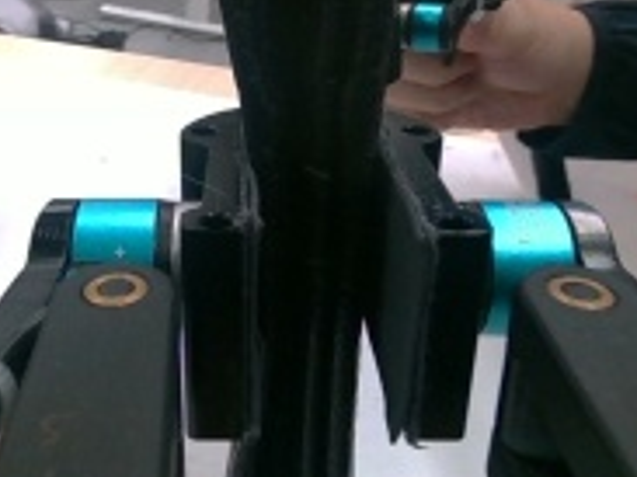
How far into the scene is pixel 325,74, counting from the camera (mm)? 86 millimetres
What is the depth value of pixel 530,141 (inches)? 16.8 inches
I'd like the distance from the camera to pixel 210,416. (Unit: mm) 91 millimetres
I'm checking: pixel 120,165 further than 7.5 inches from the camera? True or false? true
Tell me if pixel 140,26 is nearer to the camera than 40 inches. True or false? false
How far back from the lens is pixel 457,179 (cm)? 46.1 centimetres
